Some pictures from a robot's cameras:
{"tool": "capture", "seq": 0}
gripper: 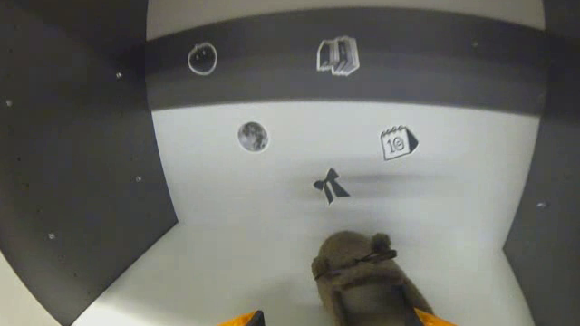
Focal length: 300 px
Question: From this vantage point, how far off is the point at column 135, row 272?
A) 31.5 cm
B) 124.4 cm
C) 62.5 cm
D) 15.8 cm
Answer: A

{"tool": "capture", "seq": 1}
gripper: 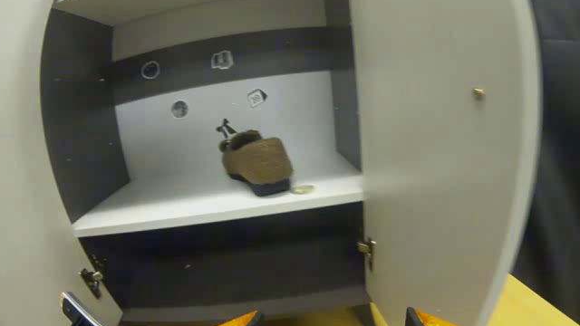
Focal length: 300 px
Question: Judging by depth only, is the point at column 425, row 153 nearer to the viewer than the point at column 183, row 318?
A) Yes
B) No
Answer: A

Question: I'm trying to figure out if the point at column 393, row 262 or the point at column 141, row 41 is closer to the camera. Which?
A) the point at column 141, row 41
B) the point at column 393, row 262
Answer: B

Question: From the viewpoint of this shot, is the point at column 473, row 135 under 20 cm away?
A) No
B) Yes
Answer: B

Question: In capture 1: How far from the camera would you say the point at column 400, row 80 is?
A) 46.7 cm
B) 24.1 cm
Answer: B

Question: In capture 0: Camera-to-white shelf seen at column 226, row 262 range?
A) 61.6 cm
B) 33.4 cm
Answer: B

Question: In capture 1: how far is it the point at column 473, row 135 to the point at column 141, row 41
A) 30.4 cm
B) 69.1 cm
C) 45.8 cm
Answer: B

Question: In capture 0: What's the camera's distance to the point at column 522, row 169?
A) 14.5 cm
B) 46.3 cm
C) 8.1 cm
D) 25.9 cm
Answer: D

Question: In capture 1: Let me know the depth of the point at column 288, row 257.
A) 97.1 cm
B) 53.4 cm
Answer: B

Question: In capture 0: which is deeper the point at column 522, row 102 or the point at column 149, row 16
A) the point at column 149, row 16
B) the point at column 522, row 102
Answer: A

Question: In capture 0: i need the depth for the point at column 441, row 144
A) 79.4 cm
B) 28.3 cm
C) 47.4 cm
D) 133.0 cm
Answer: B

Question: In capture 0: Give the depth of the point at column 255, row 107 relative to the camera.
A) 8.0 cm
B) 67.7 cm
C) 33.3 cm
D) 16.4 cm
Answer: C

